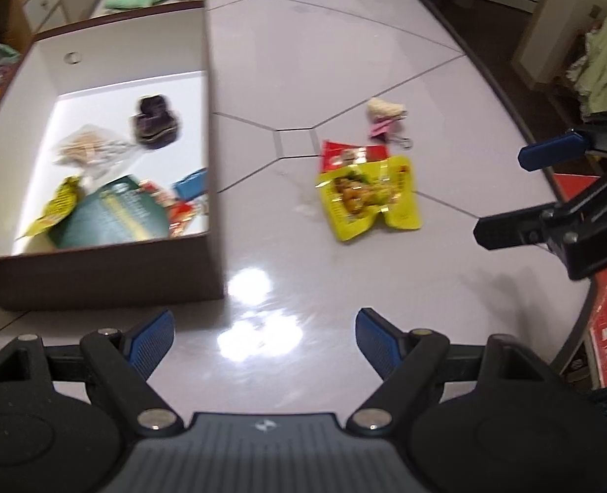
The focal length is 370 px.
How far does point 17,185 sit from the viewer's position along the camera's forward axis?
1.060 ft

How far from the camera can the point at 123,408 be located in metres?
0.06

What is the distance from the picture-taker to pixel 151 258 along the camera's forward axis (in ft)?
0.75

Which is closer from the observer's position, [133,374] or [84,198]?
[133,374]

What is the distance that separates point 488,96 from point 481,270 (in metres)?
0.33

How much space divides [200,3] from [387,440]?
0.47 metres

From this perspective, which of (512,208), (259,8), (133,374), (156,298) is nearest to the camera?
(133,374)

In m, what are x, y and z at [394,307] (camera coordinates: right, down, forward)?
(0.086, 0.058, 0.337)

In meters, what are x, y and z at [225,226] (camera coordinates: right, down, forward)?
(-0.077, -0.019, 0.357)

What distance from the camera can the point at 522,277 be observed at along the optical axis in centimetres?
36.6

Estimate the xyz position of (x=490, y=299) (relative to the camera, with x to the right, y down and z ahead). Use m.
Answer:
(0.199, 0.057, 0.350)

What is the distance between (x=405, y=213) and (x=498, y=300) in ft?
0.46

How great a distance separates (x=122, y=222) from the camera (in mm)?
316

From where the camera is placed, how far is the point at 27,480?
3.5 centimetres

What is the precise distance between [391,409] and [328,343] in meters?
0.26

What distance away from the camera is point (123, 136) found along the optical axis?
0.40m

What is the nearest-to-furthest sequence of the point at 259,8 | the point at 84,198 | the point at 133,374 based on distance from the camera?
the point at 133,374 < the point at 84,198 < the point at 259,8

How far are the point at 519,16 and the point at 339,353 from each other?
145.09 inches

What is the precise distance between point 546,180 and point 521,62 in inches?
81.99

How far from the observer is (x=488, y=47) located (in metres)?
2.02

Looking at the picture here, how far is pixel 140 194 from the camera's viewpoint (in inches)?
13.15

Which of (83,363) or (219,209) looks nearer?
(83,363)

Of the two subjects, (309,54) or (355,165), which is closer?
(355,165)
